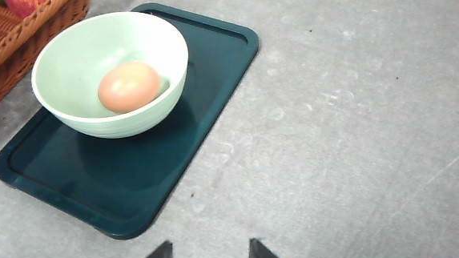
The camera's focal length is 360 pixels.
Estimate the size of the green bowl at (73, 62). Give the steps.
True size ~ 12.7 cm
Edges: (32, 74), (185, 74)
Size in the image = 185 - 32 = 153 px
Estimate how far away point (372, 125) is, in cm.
33.6
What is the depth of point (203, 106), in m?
0.355
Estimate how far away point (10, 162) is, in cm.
33.2
